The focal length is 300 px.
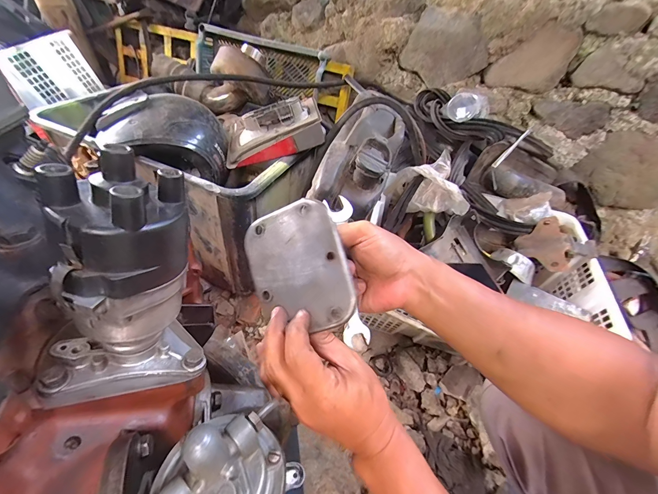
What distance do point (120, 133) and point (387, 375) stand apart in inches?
30.03

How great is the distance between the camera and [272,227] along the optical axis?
0.918 ft

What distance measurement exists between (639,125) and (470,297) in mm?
804

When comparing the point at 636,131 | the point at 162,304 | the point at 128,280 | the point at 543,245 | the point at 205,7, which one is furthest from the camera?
the point at 205,7

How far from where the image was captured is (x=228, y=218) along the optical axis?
0.628 meters

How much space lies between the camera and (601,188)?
2.535 ft

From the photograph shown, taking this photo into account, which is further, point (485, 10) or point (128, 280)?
point (485, 10)

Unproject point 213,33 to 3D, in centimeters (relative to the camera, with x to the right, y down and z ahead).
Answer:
(-33.2, -61.3, 87.2)

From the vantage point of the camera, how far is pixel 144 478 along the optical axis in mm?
201

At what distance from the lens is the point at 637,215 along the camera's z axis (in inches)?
31.07

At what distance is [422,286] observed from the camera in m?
0.278

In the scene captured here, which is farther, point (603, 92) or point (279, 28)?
point (279, 28)

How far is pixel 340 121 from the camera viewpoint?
65.4 cm

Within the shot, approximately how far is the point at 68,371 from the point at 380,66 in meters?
0.920

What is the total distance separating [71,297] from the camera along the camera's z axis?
16.5 cm

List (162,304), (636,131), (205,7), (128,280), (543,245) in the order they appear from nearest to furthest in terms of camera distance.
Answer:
1. (128,280)
2. (162,304)
3. (543,245)
4. (636,131)
5. (205,7)

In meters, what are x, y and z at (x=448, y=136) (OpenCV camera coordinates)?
(0.286, -0.265, 0.727)

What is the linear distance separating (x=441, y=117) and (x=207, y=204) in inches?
22.07

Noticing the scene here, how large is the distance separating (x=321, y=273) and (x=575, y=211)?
89.5 centimetres

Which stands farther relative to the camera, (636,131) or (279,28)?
(279,28)

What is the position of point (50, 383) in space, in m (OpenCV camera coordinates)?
(-0.182, 0.089, 0.198)

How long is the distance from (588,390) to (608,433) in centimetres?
3.8

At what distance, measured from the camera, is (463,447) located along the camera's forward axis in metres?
0.603
